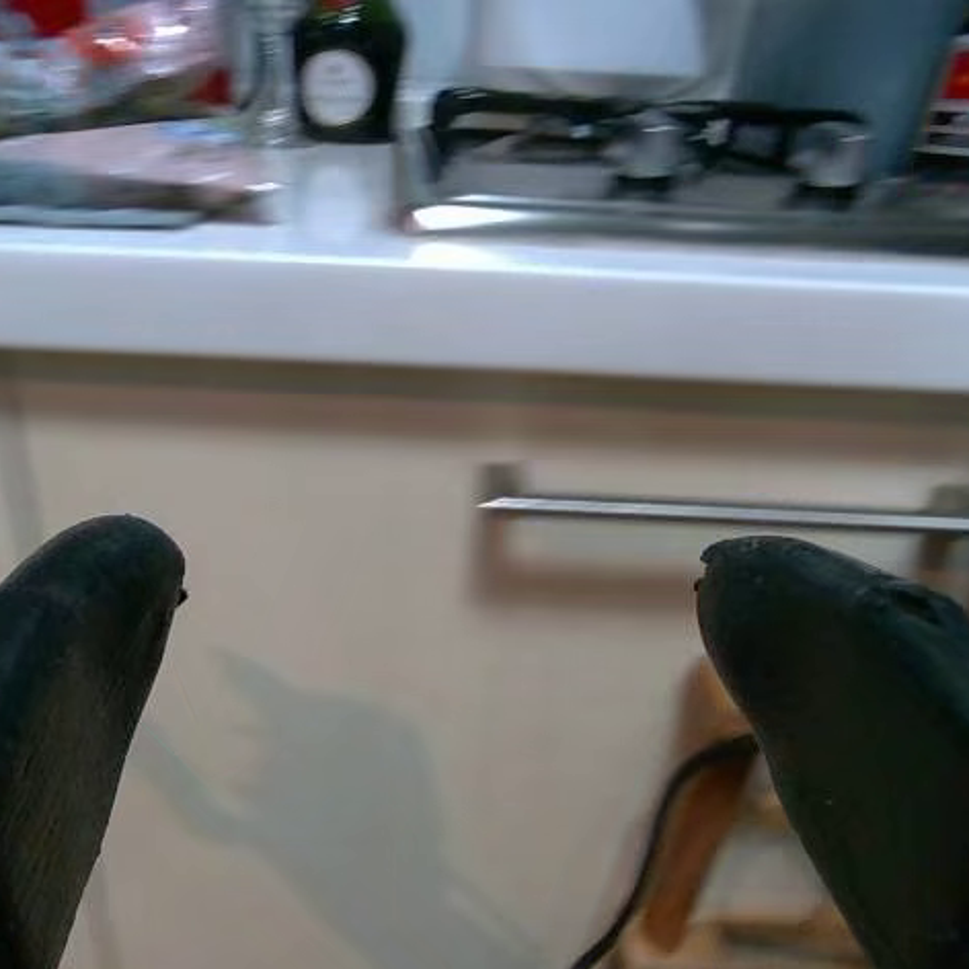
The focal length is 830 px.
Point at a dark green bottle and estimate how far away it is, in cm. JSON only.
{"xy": [352, 42], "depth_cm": 65.1}
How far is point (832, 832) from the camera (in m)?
0.080
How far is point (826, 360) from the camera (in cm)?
28.1
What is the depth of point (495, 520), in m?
0.326
